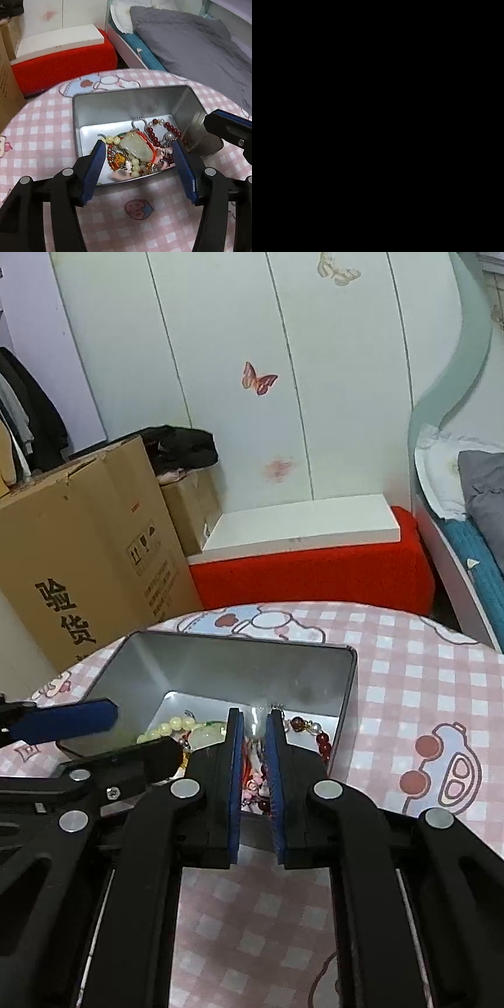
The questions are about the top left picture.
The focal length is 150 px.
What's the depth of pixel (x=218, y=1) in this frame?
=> 102 centimetres
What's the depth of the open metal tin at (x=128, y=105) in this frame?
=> 18 centimetres
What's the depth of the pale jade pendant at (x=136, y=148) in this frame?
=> 18 centimetres
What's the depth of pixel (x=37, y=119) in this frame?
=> 20 centimetres
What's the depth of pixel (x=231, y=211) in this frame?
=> 15 centimetres
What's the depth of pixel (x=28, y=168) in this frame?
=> 16 centimetres
